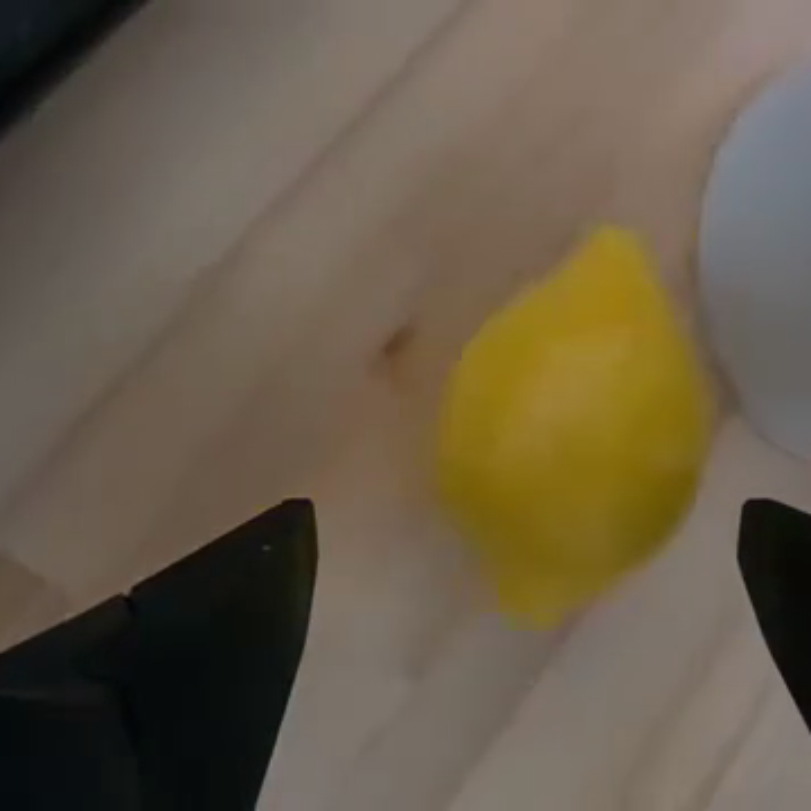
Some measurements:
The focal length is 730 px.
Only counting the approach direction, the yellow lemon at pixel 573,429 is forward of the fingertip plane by 0.5 inches.
